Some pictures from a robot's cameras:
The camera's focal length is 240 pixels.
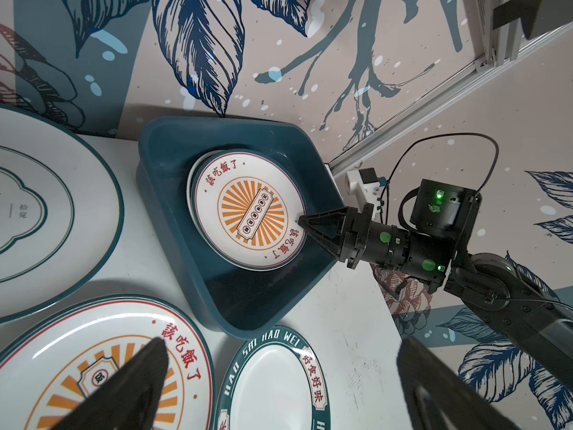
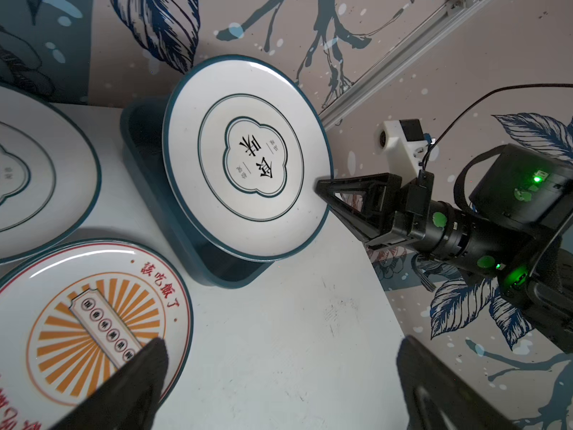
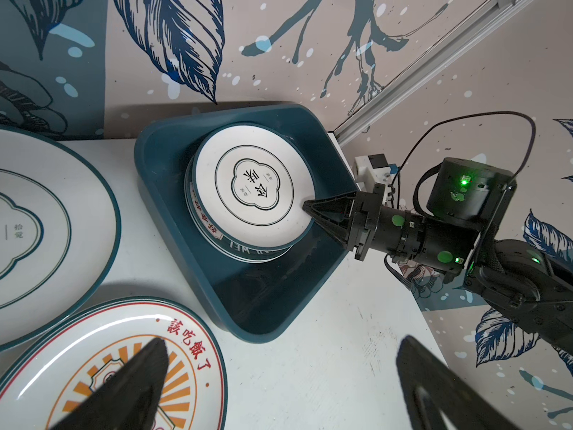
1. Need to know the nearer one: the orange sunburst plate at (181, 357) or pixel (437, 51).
The orange sunburst plate at (181, 357)
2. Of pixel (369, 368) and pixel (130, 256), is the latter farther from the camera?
No
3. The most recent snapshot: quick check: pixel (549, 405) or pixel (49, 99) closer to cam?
Pixel (49, 99)
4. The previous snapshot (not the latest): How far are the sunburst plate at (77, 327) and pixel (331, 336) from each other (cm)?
38.8 cm
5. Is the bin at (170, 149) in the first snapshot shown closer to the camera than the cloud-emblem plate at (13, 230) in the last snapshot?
No
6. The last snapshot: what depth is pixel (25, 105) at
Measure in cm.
22.1 cm
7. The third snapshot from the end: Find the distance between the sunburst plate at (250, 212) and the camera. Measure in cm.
36.7 cm
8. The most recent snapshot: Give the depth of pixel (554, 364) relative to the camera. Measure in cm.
51.0 cm
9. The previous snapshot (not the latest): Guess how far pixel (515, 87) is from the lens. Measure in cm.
46.6 cm
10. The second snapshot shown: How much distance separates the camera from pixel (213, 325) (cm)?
32.3 cm
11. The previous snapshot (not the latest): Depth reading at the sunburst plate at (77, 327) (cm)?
23.1 cm
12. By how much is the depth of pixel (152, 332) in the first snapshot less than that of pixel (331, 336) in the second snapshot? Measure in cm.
22.5 cm
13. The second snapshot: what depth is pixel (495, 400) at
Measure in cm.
60.7 cm
